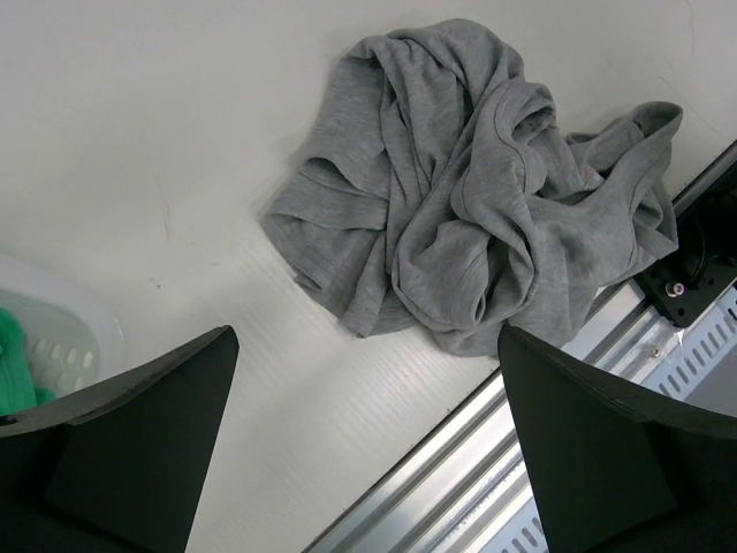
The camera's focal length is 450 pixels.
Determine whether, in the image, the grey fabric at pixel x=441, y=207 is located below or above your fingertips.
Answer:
In the image, the grey fabric at pixel x=441, y=207 is above the fingertips.
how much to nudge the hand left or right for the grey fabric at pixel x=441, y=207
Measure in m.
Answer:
Just about 0.047 m to the right.
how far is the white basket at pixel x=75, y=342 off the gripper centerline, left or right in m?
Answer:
It comes to 0.182 m to the left.
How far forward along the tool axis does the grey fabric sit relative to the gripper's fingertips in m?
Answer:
Looks like 0.141 m.
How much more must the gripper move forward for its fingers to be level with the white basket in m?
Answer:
Looks like 0.066 m.
